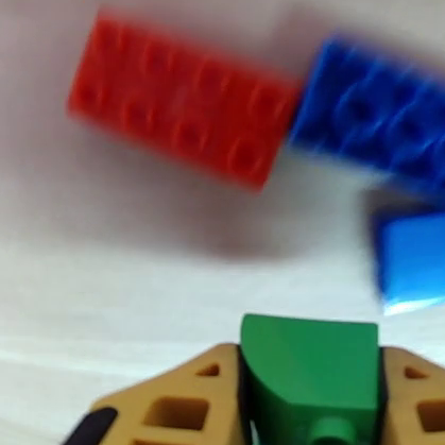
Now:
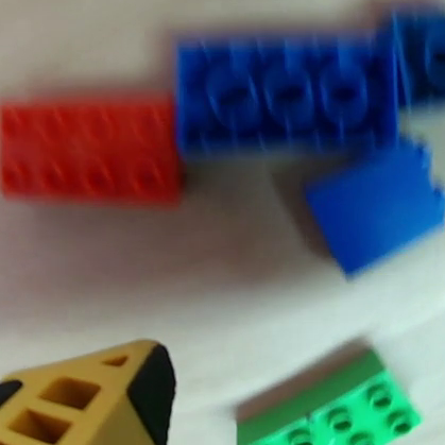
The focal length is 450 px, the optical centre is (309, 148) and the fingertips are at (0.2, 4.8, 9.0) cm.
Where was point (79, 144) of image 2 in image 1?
[182, 95]
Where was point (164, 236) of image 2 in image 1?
[222, 211]
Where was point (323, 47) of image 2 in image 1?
out of view
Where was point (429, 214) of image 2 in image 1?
out of view
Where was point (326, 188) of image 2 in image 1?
[403, 226]
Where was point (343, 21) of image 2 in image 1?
out of view
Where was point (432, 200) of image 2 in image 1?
out of view
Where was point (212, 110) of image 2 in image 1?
[333, 117]
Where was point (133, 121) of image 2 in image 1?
[253, 96]
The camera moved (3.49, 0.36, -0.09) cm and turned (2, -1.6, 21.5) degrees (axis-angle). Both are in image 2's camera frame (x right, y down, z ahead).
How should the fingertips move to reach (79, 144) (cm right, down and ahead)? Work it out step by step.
Same point in image 1: (182, 95)
Lens distortion: too large to triangulate
Estimated depth ≈ 12.0 cm
Right of the camera ≈ -6.8 cm
Down from the camera ≈ -0.1 cm
From the fingertips = (right, down, depth) - fingertips = (-6.8, -0.1, 12.0) - (0.2, 4.8, 9.0) = (-7.0, -4.9, 3.0) cm
If I closed now, would that point be between the fingertips? no
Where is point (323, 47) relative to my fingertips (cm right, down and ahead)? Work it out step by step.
Same point in image 1: out of view, so can't triangulate
Estimated depth ≈ 12.8 cm
Right of the camera = (x - centre x) · depth / focal length = (323 - 309) · 12.8 / 450 = 0.4 cm
Down from the camera = (y - centre y) · depth / focal length = (47 - 148) · 12.8 / 450 = -2.9 cm
From the fingertips = (right, down, depth) - fingertips = (0.4, -2.9, 12.8) - (0.2, 4.8, 9.0) = (0.2, -7.7, 3.8) cm
If I closed now, would that point be between the fingertips? no
